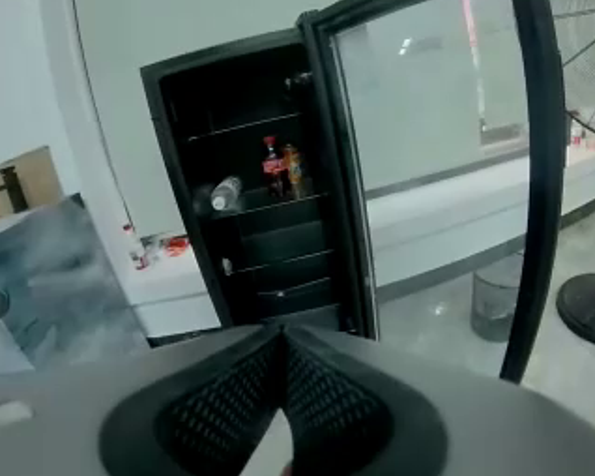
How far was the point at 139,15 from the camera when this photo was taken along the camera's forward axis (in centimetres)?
82.3

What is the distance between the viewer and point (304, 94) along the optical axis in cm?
61.3

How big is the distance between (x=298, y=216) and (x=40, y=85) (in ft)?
3.621

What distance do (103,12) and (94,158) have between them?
0.637 m

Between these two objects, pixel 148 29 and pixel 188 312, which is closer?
pixel 148 29

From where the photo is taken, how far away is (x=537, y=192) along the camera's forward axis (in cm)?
27.8

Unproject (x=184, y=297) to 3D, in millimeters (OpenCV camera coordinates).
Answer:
(-485, 267, 1185)

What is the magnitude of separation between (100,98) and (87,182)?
0.387 meters

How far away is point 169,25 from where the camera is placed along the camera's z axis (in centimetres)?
86.0

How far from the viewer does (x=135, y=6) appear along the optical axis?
80.1cm

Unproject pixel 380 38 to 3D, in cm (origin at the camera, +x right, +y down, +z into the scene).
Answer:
(15.7, -35.3, 41.9)

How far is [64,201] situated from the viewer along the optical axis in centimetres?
80.1

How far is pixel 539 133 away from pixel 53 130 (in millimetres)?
1343

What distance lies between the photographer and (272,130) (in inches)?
32.10

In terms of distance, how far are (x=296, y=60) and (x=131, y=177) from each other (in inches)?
36.97

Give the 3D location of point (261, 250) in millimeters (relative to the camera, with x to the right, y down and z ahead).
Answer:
(-127, 44, 990)

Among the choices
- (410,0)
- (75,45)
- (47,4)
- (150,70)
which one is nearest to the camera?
(410,0)

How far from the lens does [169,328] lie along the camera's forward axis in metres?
1.245

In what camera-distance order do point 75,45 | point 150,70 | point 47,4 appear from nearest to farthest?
point 150,70, point 47,4, point 75,45

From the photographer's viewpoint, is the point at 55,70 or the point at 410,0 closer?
the point at 410,0

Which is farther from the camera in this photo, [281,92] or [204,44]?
[204,44]

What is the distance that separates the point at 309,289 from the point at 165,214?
28.88 inches

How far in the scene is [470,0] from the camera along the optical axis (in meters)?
0.260
